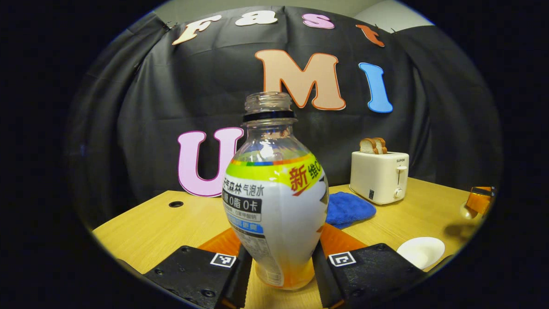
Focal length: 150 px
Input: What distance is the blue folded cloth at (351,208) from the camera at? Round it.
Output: 0.30 m
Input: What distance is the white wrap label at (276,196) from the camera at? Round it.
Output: 0.07 m
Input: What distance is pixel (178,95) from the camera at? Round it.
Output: 0.55 m
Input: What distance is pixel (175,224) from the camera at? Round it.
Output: 0.28 m
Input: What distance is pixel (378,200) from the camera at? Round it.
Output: 0.34 m
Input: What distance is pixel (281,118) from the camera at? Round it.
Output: 0.08 m
